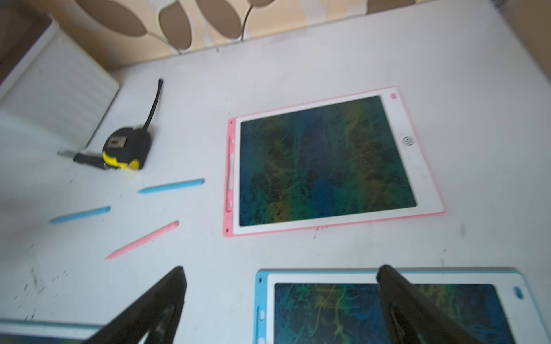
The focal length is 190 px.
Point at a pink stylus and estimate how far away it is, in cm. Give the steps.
Pixel: (171, 226)
Edge pixels: (105, 259), (178, 223)
Size in pixels = √((178 - 105)² + (259 - 223)²) = 81 px
Physical size ≈ 12.3 cm
Depth = focal length × physical size / size in pixels = 190 × 12.3 / 81 = 28.9 cm
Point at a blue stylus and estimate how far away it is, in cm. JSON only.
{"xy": [192, 183], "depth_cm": 31.2}
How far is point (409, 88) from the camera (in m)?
0.307
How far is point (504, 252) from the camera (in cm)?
21.0
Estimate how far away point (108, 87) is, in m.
0.410
